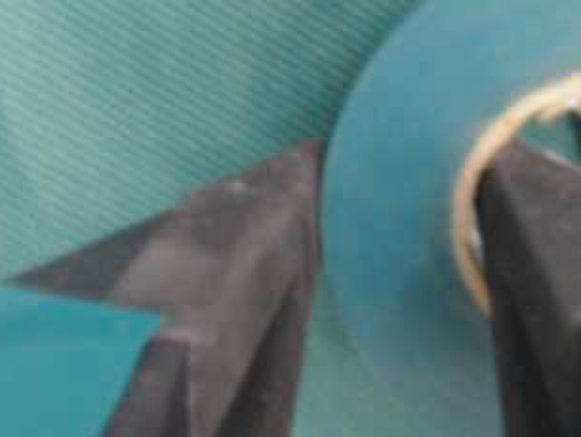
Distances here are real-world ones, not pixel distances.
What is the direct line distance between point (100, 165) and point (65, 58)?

Roughly 1.6 cm.

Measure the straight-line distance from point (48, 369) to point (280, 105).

Roughly 8.7 cm.

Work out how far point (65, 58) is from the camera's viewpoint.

Roughly 17.4 cm.

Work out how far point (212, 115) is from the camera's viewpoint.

Roughly 17.5 cm.

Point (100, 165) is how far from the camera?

Roughly 17.8 cm.

